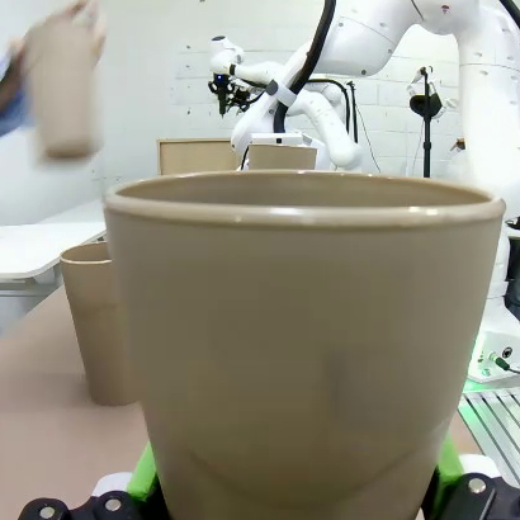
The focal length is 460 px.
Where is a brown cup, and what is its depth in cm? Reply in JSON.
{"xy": [86, 265], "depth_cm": 40.5}
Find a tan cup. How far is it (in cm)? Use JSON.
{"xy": [303, 305], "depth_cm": 6.5}
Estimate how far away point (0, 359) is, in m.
0.555
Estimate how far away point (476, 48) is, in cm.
57.7
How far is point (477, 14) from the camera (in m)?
0.546
